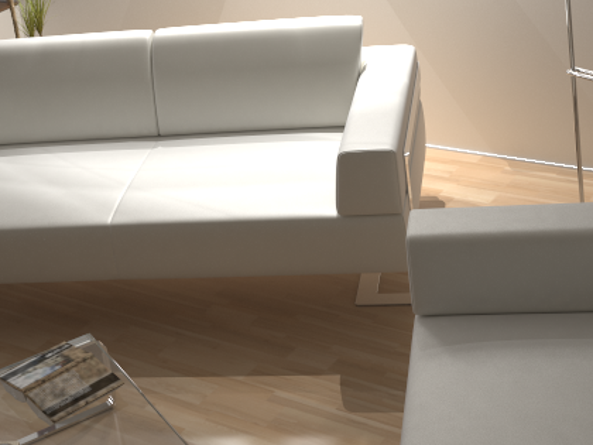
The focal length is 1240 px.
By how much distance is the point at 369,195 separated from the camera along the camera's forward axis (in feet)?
11.7

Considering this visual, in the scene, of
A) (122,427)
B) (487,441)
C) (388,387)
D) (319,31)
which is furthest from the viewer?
(319,31)

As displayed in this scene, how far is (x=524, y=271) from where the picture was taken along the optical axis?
3.00m

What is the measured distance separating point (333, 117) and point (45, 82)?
102 centimetres

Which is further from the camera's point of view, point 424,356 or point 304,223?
point 304,223

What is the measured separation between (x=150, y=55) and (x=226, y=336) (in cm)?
101

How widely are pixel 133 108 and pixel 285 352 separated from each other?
3.45 feet

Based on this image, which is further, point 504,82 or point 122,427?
point 504,82

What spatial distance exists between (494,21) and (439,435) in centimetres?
217

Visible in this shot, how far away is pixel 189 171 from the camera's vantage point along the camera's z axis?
156 inches

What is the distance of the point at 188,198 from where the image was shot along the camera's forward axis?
380 cm

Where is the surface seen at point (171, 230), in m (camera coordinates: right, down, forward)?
(-0.37, 0.02, 3.72)

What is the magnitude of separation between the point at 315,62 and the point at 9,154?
1117mm

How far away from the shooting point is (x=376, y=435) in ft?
11.0

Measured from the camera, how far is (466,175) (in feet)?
15.1

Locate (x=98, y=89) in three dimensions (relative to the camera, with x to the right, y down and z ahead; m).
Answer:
(-0.68, -0.45, 4.24)

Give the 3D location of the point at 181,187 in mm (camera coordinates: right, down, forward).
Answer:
(-356, -110, 3871)

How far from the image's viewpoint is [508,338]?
2.93 meters

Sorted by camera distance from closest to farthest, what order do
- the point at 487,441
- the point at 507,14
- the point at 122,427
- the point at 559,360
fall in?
the point at 487,441, the point at 559,360, the point at 122,427, the point at 507,14

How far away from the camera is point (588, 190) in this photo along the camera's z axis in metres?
4.39

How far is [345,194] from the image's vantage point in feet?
11.7

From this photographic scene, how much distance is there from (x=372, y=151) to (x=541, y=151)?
1.29 metres

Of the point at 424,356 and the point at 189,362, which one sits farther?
the point at 189,362
